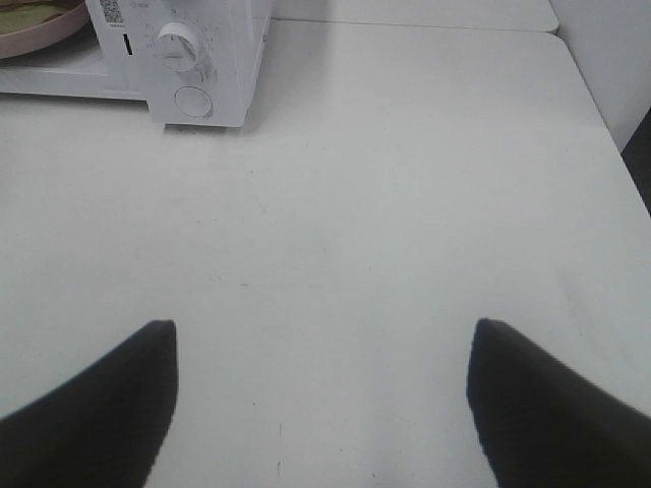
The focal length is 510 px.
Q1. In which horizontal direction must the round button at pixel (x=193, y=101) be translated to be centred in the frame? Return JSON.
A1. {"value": "right"}

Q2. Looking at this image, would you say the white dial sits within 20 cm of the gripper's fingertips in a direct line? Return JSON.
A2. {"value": false}

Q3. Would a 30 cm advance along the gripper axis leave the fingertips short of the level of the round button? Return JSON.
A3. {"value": true}

